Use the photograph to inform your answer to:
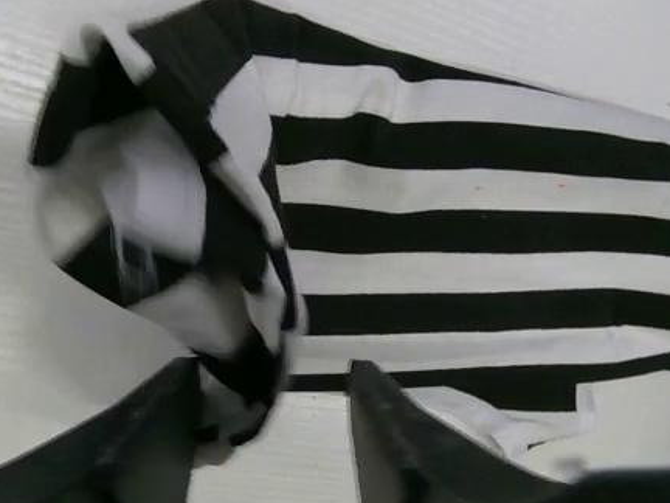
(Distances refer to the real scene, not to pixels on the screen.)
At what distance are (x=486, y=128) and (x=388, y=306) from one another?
8.9 centimetres

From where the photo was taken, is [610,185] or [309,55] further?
[610,185]

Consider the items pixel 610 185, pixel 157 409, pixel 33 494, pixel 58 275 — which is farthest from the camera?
pixel 610 185

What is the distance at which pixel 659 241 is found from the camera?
0.321m

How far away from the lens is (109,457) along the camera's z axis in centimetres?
8.2

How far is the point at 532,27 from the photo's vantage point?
10.86 inches

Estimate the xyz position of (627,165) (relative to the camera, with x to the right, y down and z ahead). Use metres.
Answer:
(0.140, -0.041, 0.303)

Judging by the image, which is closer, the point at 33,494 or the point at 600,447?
the point at 33,494

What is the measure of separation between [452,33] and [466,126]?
0.038 metres

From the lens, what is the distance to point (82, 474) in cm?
7.4

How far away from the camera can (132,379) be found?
0.243 m

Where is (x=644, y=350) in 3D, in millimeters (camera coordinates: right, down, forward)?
(166, 53, 331)

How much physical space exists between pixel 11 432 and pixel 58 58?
147 mm

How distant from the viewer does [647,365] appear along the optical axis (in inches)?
13.19

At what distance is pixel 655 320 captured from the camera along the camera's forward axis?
0.330 m

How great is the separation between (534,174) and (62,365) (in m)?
0.223

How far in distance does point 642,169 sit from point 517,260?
79 mm

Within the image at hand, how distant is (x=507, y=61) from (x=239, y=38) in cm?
12.1

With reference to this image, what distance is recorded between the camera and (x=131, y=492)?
0.088m

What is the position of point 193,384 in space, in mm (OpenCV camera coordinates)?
(-35, 32, 143)

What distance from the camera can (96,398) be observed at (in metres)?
0.240

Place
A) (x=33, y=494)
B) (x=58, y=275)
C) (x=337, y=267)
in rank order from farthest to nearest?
(x=337, y=267) > (x=58, y=275) > (x=33, y=494)
